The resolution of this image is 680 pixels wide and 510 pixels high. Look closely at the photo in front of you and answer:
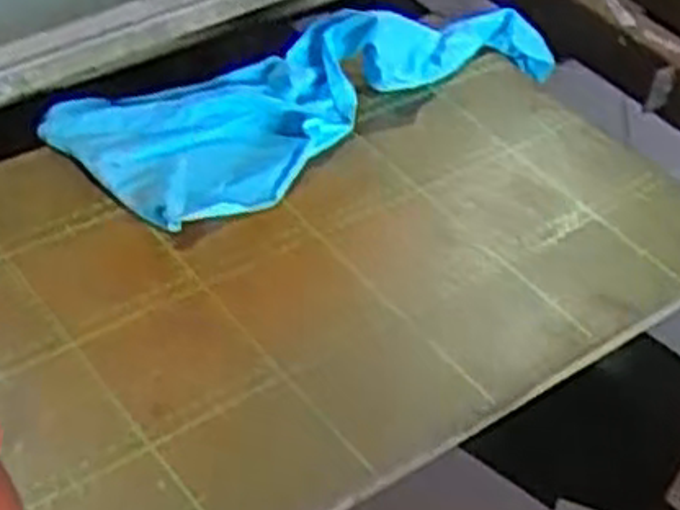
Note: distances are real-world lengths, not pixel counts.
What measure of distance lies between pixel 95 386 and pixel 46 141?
0.832 ft

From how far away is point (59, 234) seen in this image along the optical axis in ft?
2.755

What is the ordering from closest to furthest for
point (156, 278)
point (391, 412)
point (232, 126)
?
point (391, 412) → point (156, 278) → point (232, 126)

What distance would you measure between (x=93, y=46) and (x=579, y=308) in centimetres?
46.2

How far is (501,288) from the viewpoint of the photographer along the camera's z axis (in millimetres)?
830

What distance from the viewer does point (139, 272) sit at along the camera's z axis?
0.819 metres

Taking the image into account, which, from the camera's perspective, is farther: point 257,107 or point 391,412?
point 257,107

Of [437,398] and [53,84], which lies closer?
[437,398]

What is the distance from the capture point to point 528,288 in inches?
32.66

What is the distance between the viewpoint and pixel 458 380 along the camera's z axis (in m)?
0.764

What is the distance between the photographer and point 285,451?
0.701m

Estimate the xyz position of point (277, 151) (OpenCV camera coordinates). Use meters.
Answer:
(-0.050, -0.082, 0.896)

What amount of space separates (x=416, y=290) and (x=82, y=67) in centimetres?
35.6

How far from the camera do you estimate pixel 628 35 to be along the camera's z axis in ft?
3.315

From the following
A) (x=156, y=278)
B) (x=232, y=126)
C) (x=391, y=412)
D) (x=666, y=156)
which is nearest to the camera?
(x=391, y=412)

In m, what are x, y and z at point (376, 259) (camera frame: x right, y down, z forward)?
(0.027, 0.003, 0.842)

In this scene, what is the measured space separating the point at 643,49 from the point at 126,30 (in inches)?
17.77

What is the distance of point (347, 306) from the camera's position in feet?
2.656

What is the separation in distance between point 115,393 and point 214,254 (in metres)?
0.141

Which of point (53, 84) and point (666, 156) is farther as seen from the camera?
point (666, 156)

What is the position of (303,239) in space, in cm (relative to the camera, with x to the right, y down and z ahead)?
(-2.7, -1.2, 84.6)

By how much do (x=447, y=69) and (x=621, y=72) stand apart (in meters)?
0.171

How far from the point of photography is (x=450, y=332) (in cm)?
79.0
